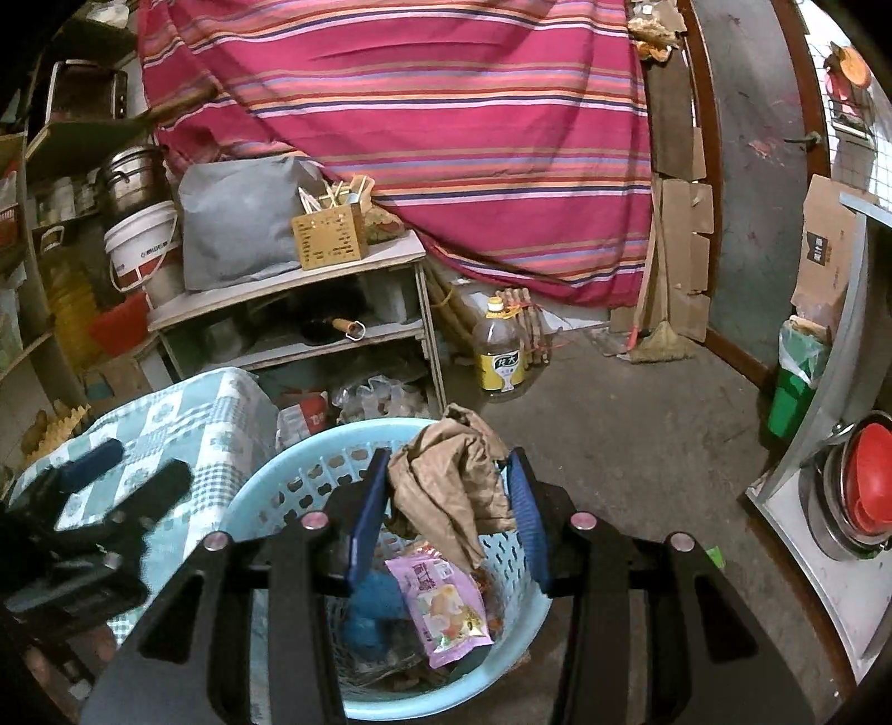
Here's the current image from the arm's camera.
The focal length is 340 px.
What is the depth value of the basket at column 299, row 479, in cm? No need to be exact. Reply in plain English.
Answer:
The basket at column 299, row 479 lies at roughly 28 centimetres from the camera.
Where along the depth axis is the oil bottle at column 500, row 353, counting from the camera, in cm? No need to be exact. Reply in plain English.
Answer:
Looking through the camera, the oil bottle at column 500, row 353 is about 106 centimetres away.
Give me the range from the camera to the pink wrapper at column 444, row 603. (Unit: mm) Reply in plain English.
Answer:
In camera coordinates, the pink wrapper at column 444, row 603 has a depth of 252 millimetres.
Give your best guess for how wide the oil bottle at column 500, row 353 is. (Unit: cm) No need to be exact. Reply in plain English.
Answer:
In reality, the oil bottle at column 500, row 353 is 16 centimetres wide.
